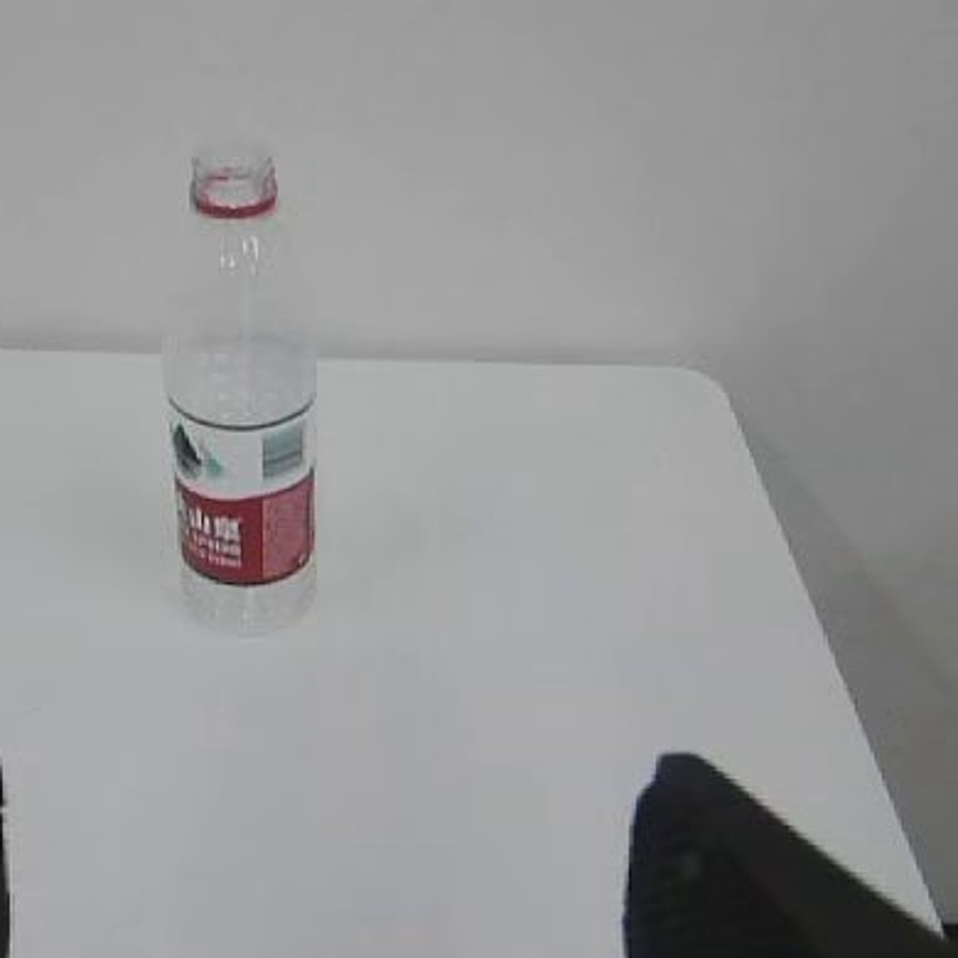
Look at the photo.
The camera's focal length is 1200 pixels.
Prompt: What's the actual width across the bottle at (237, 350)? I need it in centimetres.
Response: Roughly 5.9 centimetres.

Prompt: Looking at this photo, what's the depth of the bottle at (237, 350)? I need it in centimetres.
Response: Roughly 45.4 centimetres.

